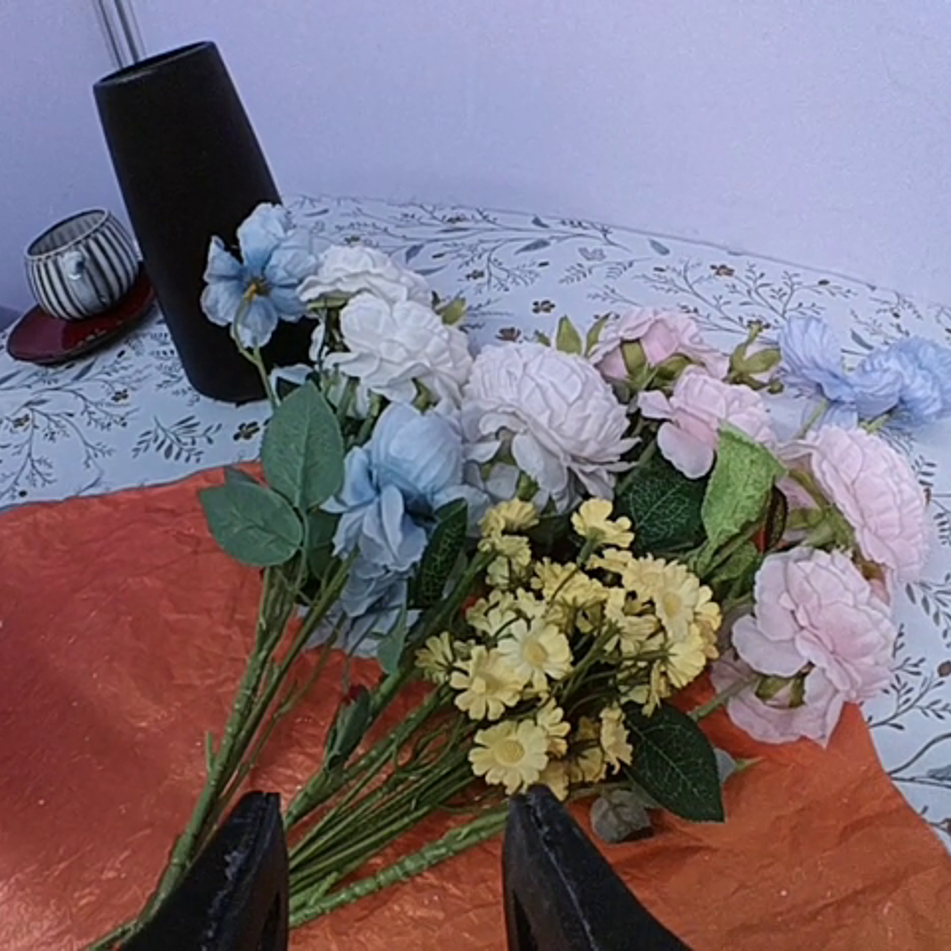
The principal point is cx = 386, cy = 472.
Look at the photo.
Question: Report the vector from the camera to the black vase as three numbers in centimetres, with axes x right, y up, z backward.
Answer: [-10.3, 16.5, -31.4]

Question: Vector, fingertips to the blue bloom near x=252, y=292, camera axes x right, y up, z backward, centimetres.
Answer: [-7.2, 14.8, -25.3]

